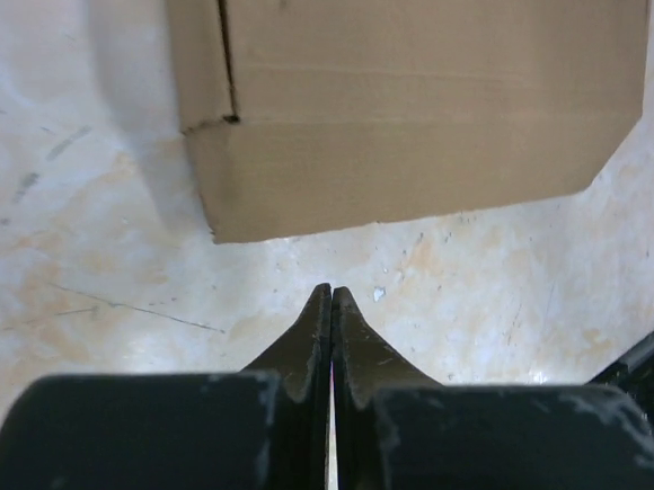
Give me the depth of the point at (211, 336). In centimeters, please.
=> ~21.1 cm.
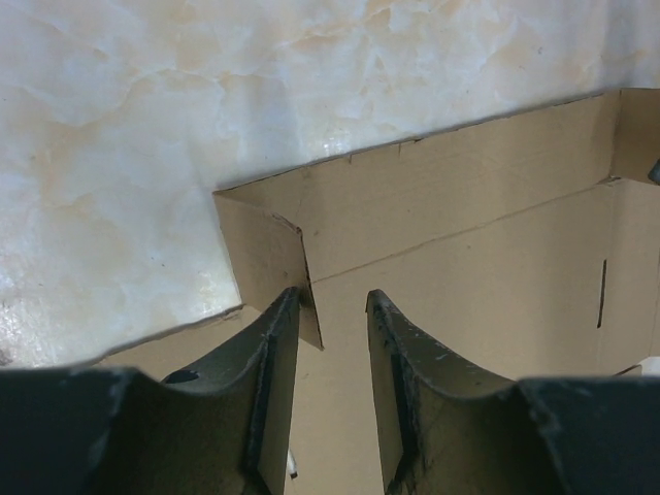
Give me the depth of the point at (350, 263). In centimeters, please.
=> ~21.4 cm.
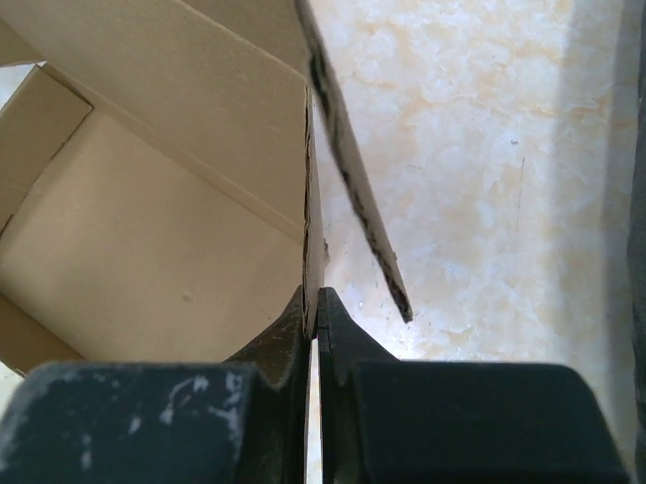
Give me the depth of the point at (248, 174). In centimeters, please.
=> ~25.6 cm.
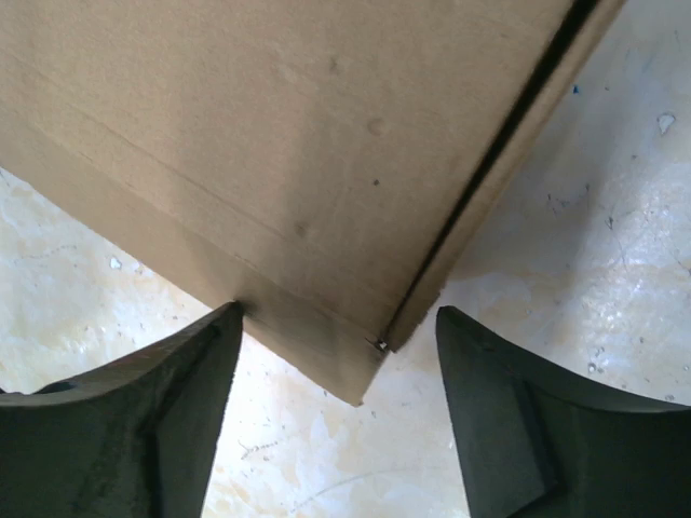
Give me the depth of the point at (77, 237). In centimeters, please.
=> ~24.4 cm.
